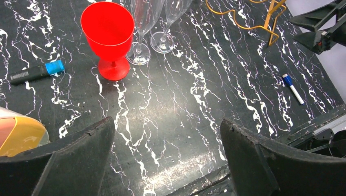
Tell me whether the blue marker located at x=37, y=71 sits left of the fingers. Yes
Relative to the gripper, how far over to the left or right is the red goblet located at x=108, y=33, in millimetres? Left 118 mm
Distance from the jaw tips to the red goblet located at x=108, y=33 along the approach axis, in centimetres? ~24 cm
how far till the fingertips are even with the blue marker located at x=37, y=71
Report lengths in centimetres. ~20 cm
